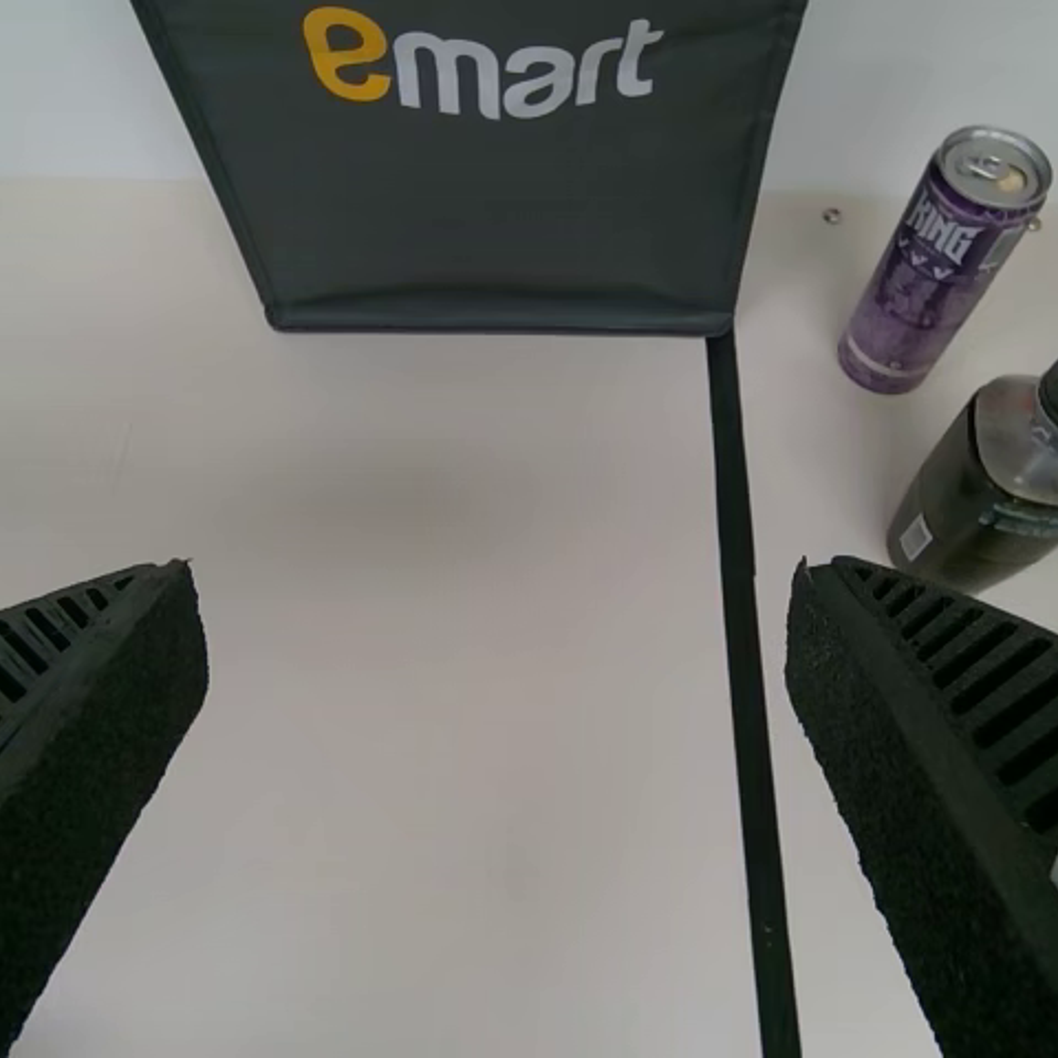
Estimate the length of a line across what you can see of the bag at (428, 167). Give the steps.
Actual size ≈ 28.0 cm
Opposite edges: (208, 167), (761, 167)
Size in pixels = 761 - 208 = 553 px
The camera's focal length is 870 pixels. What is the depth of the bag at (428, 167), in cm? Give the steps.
Distance from the camera = focal length * actual size / size in pixels = 870 * 28.0 / 553 = 44.1 cm
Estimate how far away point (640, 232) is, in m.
0.470
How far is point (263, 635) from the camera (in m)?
0.459
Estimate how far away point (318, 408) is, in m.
0.522
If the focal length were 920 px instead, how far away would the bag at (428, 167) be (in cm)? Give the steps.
Distance from the camera = focal length * actual size / size in pixels = 920 * 28.0 / 553 = 46.6 cm
